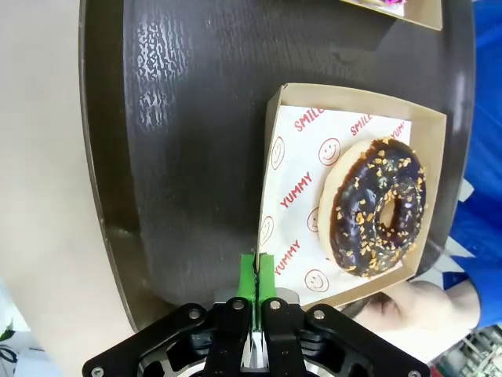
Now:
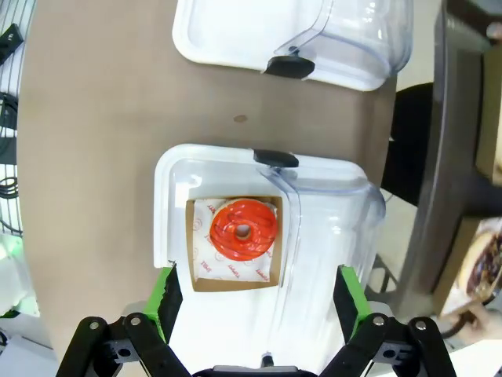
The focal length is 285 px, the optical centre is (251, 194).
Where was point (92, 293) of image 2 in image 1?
[71, 298]
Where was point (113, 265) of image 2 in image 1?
[82, 266]
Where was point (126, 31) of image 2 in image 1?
[42, 22]
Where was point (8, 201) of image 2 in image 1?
out of view
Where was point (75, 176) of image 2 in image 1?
[23, 186]
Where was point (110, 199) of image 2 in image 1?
[62, 200]
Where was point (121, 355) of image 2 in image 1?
on the gripper
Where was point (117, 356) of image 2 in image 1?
on the gripper
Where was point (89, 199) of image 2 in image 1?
[42, 206]
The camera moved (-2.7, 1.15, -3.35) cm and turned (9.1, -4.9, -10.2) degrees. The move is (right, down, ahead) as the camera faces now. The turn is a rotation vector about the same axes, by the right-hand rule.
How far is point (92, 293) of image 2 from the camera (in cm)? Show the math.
In image 1: (71, 298)
Lens distortion: too large to triangulate
Depth ≈ 41.6 cm
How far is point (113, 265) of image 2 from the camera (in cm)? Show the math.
In image 1: (82, 266)
Lens distortion: too large to triangulate
Depth ≈ 40.8 cm
